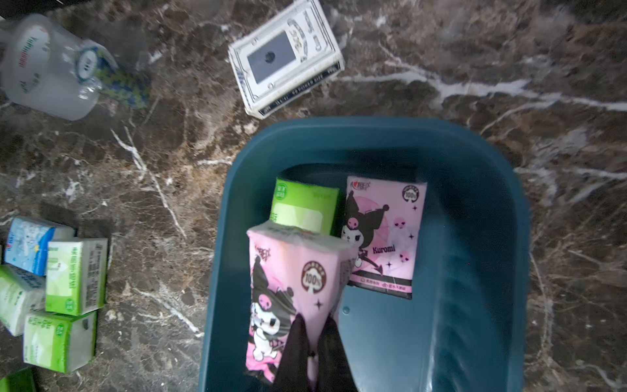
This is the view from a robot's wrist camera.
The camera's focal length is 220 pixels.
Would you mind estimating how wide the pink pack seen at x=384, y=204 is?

2.0 in

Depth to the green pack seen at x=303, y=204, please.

6.3 in

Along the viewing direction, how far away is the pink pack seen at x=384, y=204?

5.9 in

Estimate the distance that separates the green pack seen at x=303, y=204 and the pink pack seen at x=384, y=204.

2.2 in

